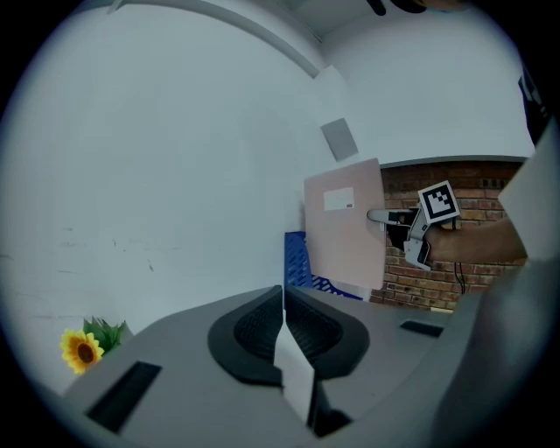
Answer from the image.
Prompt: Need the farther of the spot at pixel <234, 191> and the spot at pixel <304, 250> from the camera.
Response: spot at pixel <304, 250>

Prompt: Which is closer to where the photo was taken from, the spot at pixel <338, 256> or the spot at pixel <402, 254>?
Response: spot at pixel <338, 256>

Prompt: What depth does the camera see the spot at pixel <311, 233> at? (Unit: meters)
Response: 0.405

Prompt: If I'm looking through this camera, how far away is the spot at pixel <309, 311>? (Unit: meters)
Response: 0.074

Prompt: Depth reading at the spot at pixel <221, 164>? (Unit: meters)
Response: 0.315

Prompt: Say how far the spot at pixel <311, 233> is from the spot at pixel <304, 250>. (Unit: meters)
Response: 0.059

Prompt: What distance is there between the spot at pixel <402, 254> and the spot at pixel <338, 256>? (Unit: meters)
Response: 0.646

